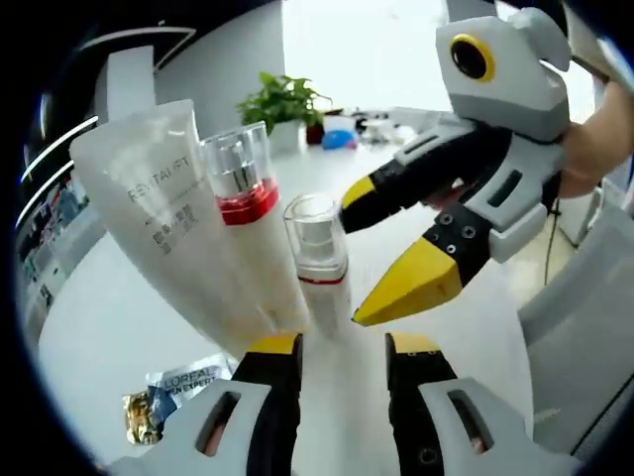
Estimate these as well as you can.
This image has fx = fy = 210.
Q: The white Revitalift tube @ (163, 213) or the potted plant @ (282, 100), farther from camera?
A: The potted plant
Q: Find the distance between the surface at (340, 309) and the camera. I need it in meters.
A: 0.13 meters
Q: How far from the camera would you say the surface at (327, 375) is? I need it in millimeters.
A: 144 millimeters
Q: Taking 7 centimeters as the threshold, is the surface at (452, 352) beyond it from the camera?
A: Yes
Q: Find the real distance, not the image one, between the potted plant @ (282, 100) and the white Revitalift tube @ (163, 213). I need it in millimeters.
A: 849 millimeters
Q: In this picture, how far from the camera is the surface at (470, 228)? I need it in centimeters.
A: 7 centimeters
